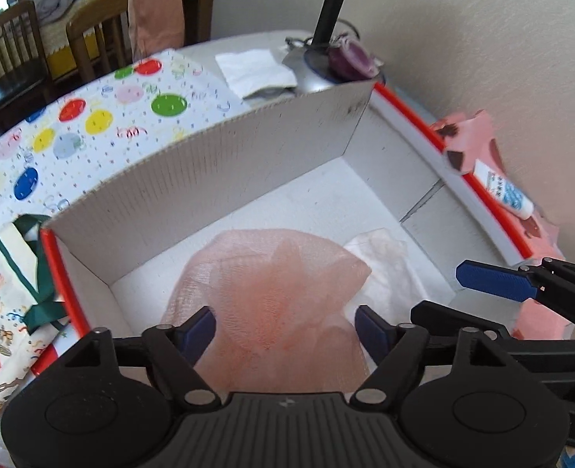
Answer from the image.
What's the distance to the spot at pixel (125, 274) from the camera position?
In camera coordinates, the spot at pixel (125, 274) has a depth of 208mm.
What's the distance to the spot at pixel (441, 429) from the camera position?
In camera coordinates, the spot at pixel (441, 429) has a depth of 42mm.
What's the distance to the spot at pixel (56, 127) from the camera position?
In camera coordinates, the spot at pixel (56, 127) has a depth of 262mm.
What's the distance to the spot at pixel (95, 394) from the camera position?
In camera coordinates, the spot at pixel (95, 394) has a depth of 49mm.
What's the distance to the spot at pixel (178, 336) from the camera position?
In camera coordinates, the spot at pixel (178, 336) has a depth of 97mm.
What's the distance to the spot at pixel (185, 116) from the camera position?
In camera coordinates, the spot at pixel (185, 116) has a depth of 300mm.
